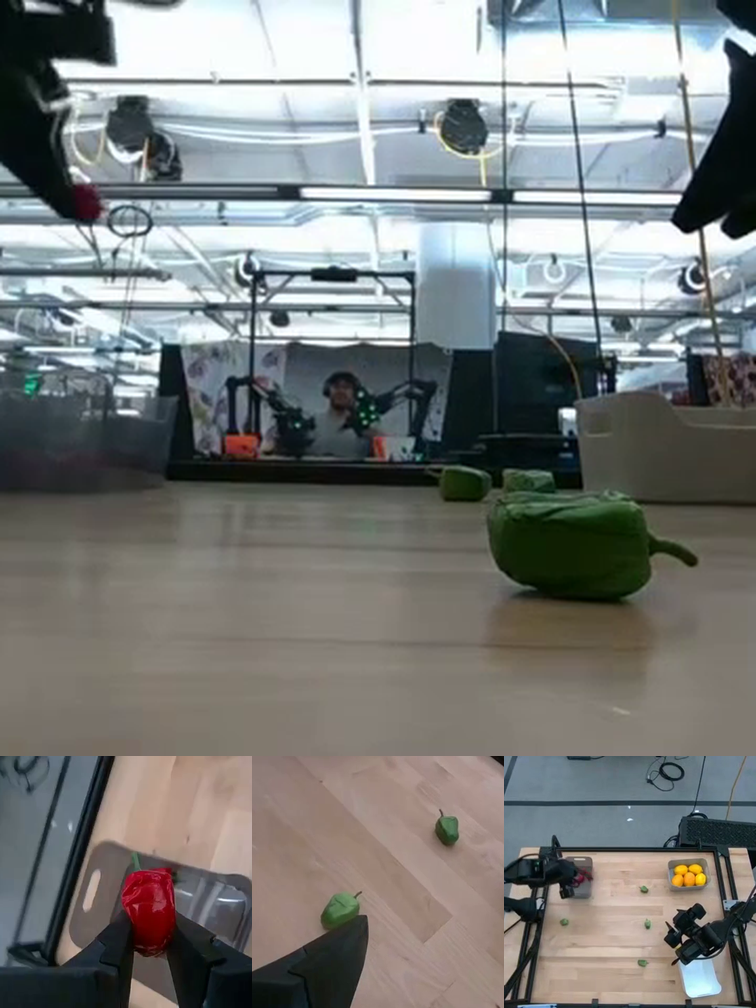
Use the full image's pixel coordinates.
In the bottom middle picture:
How far away does point x=460, y=918 sit from the point where this was shot?
Options: 395 mm | 271 mm | 838 mm | 575 mm
271 mm
How far away does point x=293, y=956 sit from the point where this was shot?
Options: 72 mm | 154 mm
72 mm
How far away does point x=422, y=936 sit from the point where this was shot?
Options: 376 mm | 546 mm | 259 mm | 178 mm
259 mm
How far away does point x=344, y=1004 sit from the point where this was shot?
Options: 85 mm | 295 mm | 158 mm | 548 mm
85 mm
How far away does point x=315, y=819 sit from the point where this was shot?
Options: 181 mm | 331 mm | 54 mm | 99 mm
331 mm
How far away does point x=315, y=922 sit from the point where this was shot?
Options: 186 mm | 366 mm | 261 mm | 133 mm
261 mm
